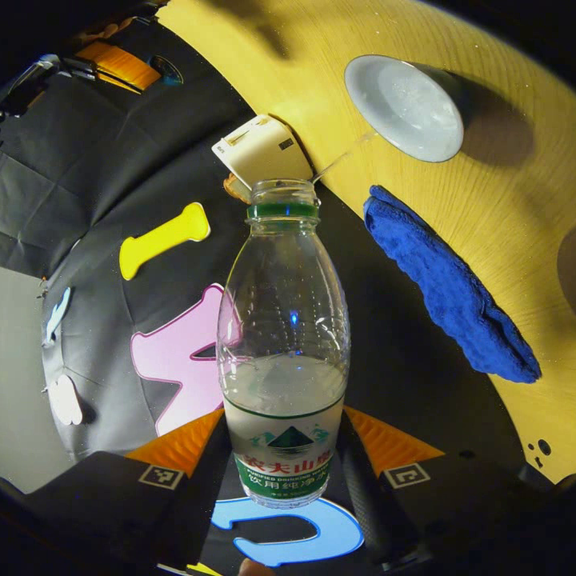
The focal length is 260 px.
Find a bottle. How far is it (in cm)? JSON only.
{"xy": [282, 326], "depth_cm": 9.6}
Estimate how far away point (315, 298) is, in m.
0.098
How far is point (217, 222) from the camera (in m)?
0.527
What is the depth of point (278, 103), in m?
0.331
